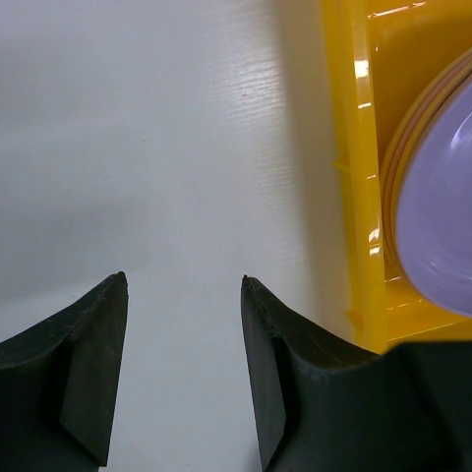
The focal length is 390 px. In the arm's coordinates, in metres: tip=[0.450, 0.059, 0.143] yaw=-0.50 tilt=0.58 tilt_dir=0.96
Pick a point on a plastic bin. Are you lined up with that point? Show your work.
Plastic bin: at (389, 46)
Where the gripper would land: (180, 208)
Gap right in the picture ~ 0.137 m
Gap up in the picture ~ 0.104 m
Picture right, in the arm's axes = (cos(yaw), sin(yaw)) = (cos(-0.50), sin(-0.50)) = (0.878, -0.479)
Picture up, in the arm's axes = (-sin(yaw), cos(yaw)) = (0.479, 0.878)
Move = gap right * picture right + gap up * picture up = 0.137 * (0.878, -0.479) + 0.104 * (0.479, 0.878) = (0.170, 0.026) m
New position = tip + move = (0.450, 0.059) + (0.170, 0.026) = (0.620, 0.085) m
Distance to move = sqrt(0.170**2 + 0.026**2) = 0.172 m
Lined up (within 0.02 m)? 0.172 >= 0.02, so no
